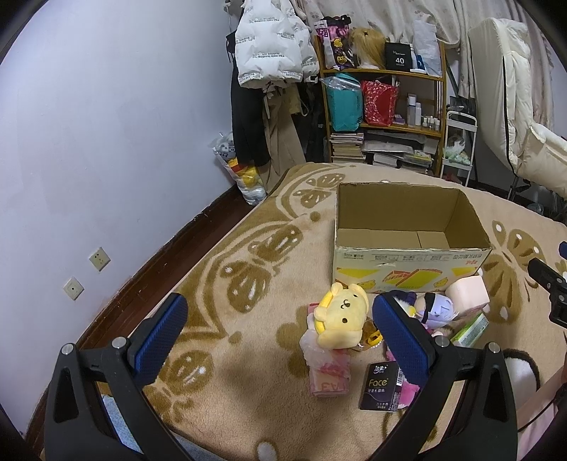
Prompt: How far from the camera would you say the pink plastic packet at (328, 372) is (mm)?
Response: ~212 mm.

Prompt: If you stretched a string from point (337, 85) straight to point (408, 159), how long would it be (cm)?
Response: ~57.9 cm.

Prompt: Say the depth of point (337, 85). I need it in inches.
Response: ~36.4 in.

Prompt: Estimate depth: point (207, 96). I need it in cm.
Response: ~103.6 cm.

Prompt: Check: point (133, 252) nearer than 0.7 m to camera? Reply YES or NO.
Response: NO.

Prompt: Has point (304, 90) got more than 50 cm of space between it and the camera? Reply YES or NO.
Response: YES.

